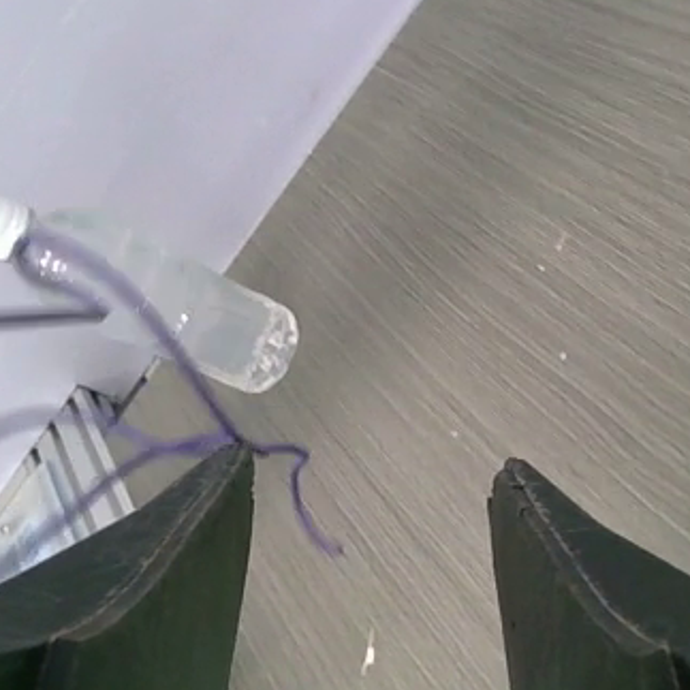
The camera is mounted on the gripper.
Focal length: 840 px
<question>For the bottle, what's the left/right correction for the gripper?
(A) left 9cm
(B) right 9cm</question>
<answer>A</answer>
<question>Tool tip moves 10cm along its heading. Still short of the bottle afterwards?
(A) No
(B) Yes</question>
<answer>B</answer>
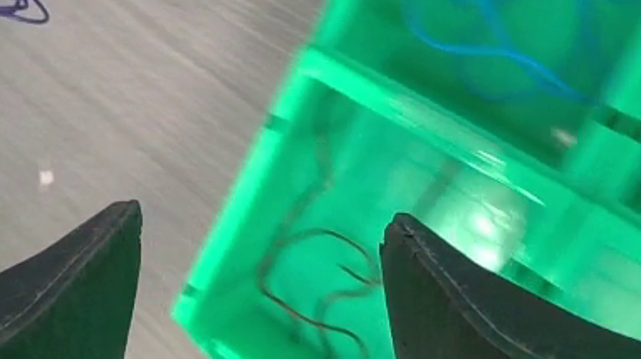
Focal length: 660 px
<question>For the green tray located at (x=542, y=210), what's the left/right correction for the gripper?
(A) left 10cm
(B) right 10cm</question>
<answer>B</answer>
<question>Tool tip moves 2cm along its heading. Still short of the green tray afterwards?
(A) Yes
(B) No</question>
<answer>A</answer>
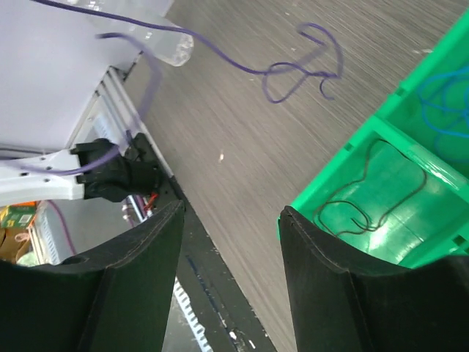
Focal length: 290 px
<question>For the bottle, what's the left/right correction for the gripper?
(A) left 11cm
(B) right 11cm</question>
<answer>A</answer>
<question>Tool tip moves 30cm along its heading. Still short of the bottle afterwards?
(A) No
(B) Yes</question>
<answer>B</answer>
